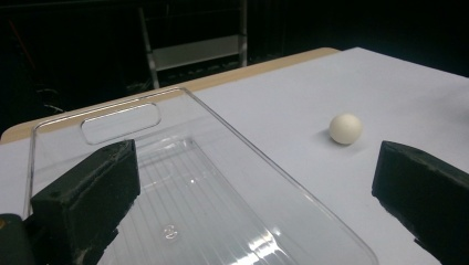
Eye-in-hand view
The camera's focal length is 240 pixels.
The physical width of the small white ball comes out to 0.040 meters.
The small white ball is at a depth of 0.296 meters.
